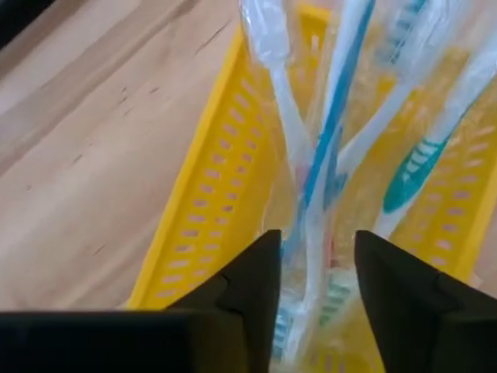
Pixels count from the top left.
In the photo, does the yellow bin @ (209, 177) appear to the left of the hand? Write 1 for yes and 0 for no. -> 1
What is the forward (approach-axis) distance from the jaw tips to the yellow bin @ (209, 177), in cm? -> 3 cm from the fingertips.
